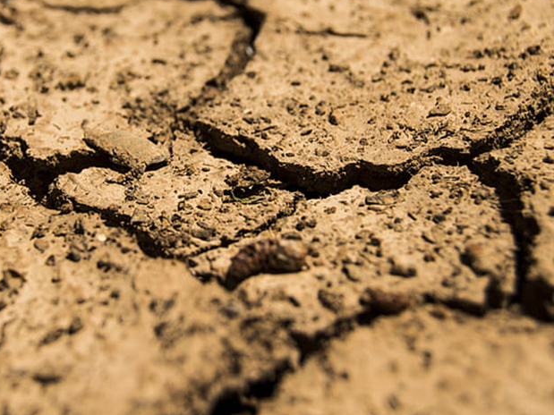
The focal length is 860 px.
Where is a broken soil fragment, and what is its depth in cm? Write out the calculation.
Position in the image: (125, 148)
Edges: (84, 133), (165, 162)
Apparent span = √((165 - 84)² + (162 - 133)²) = 86 px
Physical span ≈ 2.4 cm
Distance from the camera = focal length · physical span / apparent span = 860 · 2.4 / 86 = 24.0 cm
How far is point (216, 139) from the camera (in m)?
0.24
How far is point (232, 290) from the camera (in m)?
0.21
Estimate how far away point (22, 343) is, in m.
0.20
